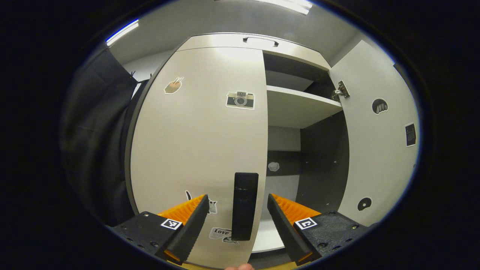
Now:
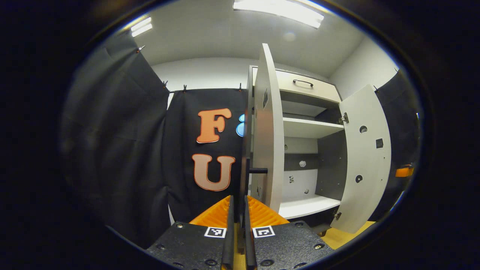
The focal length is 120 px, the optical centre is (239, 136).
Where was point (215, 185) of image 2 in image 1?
hidden
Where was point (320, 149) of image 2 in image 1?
[304, 145]
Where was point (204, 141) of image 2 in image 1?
hidden
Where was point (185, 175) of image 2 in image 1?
hidden
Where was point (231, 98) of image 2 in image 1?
hidden
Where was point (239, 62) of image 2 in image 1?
hidden
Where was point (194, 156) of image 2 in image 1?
hidden
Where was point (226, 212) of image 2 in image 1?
on the gripper
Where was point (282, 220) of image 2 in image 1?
on the gripper
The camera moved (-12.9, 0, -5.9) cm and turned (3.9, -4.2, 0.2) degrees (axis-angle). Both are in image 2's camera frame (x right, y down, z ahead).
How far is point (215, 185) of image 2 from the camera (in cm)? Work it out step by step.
Same point in image 1: hidden, so can't triangulate
Estimated depth: about 80.1 cm
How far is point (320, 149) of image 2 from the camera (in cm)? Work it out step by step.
Same point in image 1: (304, 145)
Lens distortion: too large to triangulate
Estimated depth: about 64.8 cm
